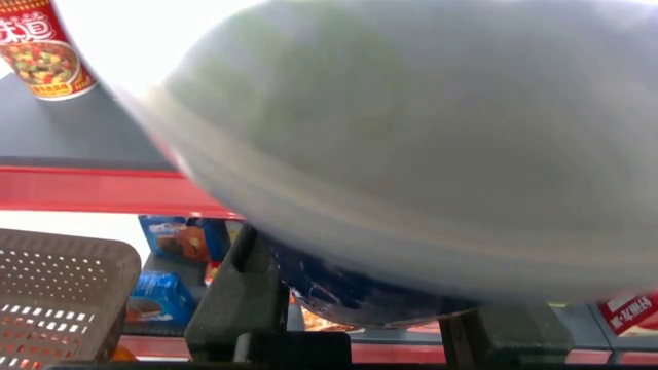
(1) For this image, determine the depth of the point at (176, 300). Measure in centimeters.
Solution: 59.0 cm from the camera.
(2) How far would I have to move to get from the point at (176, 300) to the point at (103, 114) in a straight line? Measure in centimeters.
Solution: That's roughly 37.7 cm.
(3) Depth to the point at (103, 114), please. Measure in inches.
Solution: That's 12.7 in.
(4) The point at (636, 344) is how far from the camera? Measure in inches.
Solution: Depth: 22.5 in.
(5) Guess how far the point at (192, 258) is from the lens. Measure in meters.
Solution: Roughly 0.666 m from the viewpoint.
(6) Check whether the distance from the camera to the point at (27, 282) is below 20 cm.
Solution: No.
